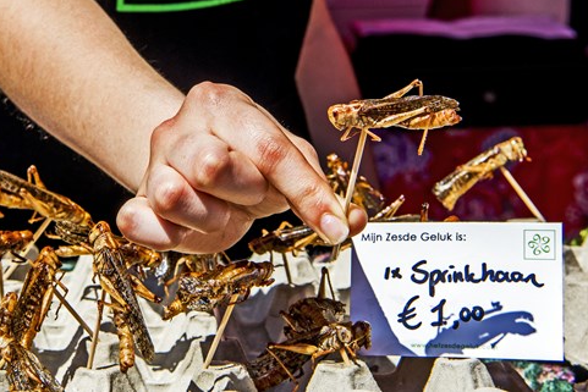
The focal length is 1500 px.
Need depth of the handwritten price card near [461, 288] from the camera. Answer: The camera is 62.6 centimetres from the handwritten price card near [461, 288].
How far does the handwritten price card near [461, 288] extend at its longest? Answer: Maybe 8.7 centimetres.
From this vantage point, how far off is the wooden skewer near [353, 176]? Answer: 55.9 centimetres.
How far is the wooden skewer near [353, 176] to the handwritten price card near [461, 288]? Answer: Around 9.8 centimetres, point to point.
